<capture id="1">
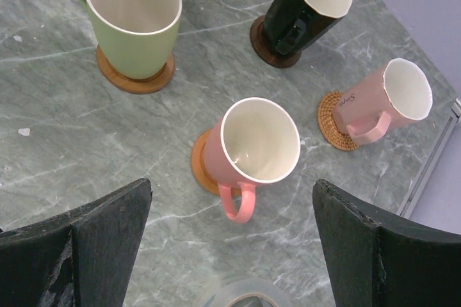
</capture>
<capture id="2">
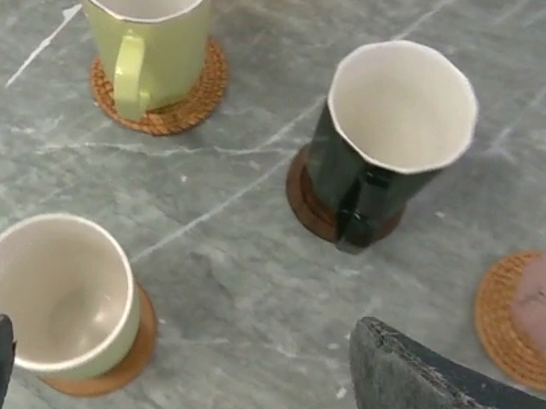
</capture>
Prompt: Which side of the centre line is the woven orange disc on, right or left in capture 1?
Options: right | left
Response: right

